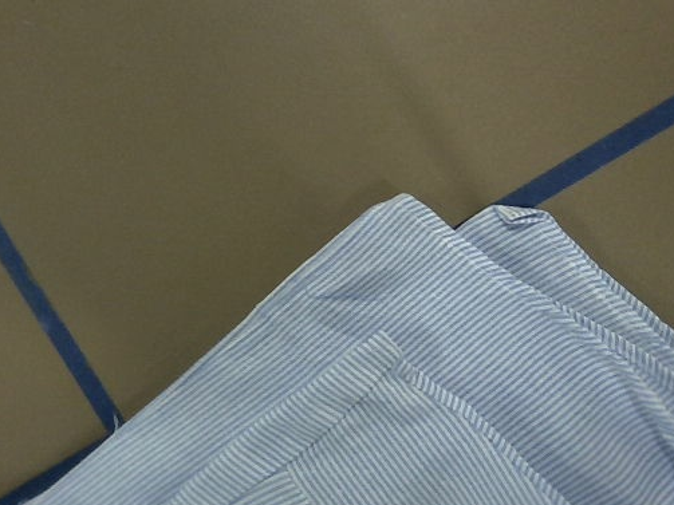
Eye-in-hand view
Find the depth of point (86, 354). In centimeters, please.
Roughly 27.8 centimeters

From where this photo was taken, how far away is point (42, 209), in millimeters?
Roughly 275 millimeters

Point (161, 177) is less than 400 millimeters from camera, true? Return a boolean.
True

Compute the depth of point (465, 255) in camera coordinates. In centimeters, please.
Roughly 25.1 centimeters

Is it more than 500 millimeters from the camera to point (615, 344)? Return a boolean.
False

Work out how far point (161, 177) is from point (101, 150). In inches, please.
Roughly 1.2 inches

